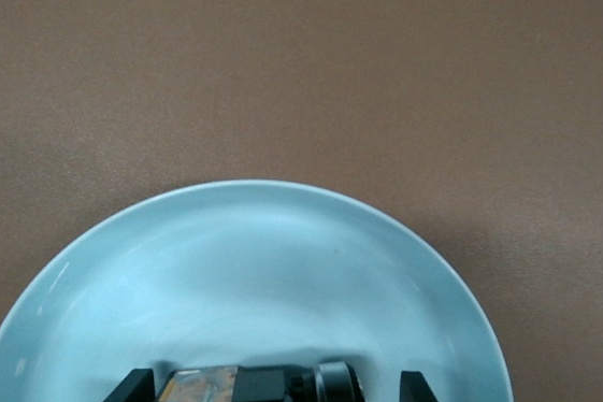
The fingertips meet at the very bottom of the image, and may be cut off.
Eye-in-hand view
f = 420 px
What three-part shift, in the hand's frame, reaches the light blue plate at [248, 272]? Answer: Left by 0.9 centimeters; up by 5.0 centimeters; back by 0.9 centimeters.
